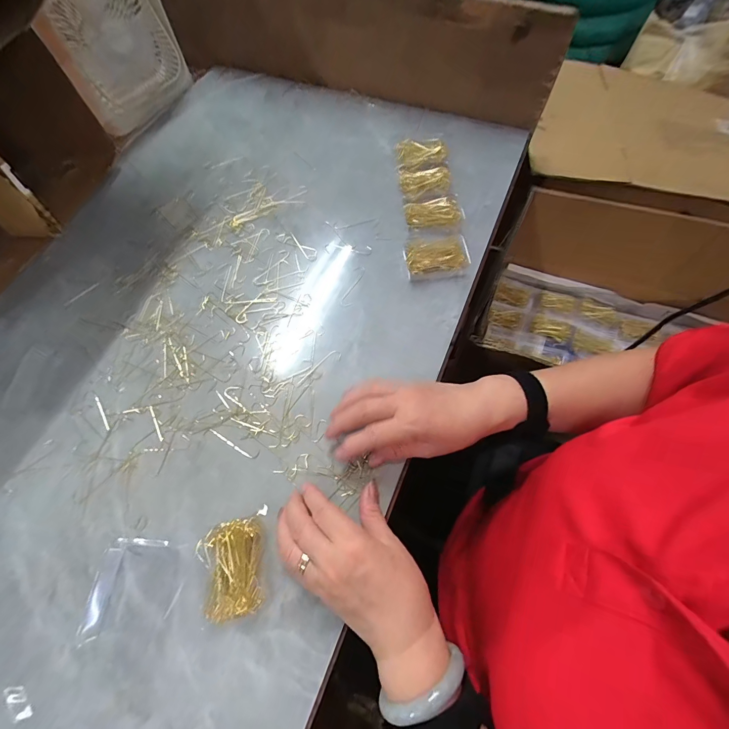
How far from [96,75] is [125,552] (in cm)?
72.3

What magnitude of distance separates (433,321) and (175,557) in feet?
1.154

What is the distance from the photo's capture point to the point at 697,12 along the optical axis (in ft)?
3.355

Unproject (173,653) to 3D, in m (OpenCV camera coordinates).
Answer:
(-0.156, 0.236, 0.290)

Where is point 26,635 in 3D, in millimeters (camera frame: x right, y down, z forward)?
(-285, 228, 300)

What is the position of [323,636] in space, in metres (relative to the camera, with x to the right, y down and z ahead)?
(-0.033, 0.224, 0.292)

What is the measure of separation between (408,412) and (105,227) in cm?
51.4

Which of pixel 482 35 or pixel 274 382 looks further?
pixel 482 35

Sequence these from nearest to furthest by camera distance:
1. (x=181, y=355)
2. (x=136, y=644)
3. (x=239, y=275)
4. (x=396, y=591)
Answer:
(x=396, y=591), (x=136, y=644), (x=181, y=355), (x=239, y=275)

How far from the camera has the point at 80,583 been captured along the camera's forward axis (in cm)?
31.3

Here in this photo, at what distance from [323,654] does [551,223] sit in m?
0.727

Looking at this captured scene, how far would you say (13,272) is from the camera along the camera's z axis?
1.560 ft

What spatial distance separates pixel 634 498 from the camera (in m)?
0.208

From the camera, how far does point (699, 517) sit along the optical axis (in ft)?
0.595

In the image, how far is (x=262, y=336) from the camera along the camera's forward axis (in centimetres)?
41.6

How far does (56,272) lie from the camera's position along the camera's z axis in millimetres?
475

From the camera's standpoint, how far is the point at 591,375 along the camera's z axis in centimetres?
34.5

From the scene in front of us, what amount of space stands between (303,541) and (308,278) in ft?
0.998

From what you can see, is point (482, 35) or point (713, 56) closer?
point (482, 35)

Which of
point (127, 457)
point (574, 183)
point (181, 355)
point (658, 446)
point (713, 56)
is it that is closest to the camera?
point (658, 446)

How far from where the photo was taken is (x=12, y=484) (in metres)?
0.354

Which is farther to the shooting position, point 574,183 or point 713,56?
point 713,56

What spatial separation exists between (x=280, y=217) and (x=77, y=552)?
0.443 metres
